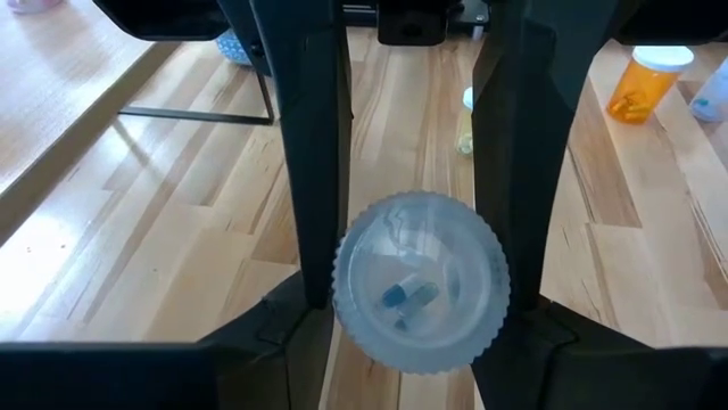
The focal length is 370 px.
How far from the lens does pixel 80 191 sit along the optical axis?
336 mm

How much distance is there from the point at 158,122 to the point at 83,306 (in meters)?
0.212

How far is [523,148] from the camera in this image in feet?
0.233

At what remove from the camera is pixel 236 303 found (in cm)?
26.2

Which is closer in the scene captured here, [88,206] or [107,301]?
[107,301]

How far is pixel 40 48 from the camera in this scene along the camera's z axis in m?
0.210

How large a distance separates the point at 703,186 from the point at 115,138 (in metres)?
0.558

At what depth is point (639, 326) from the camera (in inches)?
9.45

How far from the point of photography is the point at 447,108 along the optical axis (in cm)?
39.1

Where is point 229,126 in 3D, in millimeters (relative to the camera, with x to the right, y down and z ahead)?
(-144, -85, 386)

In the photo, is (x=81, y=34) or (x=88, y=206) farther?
(x=88, y=206)

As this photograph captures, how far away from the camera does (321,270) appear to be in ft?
0.262

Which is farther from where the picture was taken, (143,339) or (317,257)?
(143,339)

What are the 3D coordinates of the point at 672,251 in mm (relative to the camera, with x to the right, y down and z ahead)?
(230, 32, 274)

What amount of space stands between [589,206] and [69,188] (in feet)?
1.520

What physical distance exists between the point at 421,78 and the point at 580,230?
0.243 m

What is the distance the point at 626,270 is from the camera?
0.265 meters
